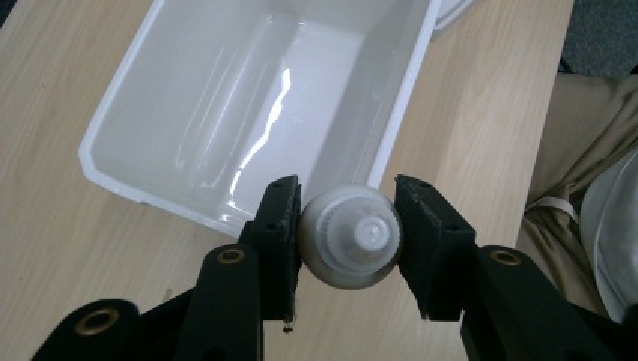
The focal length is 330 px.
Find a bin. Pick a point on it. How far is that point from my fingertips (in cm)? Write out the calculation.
Where the fingertips would meet: pixel (346, 202), depth ≈ 11.4 cm
Bin: pixel (226, 113), depth ≈ 33.8 cm
Ahead = object depth − fingertip depth = 33.8 − 11.4 = 22.4 cm
Right of the fingertips ≈ -10.6 cm
Down from the fingertips ≈ -7.7 cm
Straight-line distance = √(ahead² + right² + down²) = √(22.4² + (-10.6)² + (-7.7)²) = 26.0 cm
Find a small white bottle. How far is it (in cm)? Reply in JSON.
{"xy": [349, 235], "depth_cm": 8.1}
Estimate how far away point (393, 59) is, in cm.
33.9
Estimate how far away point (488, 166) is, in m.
0.314
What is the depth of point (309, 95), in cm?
33.7
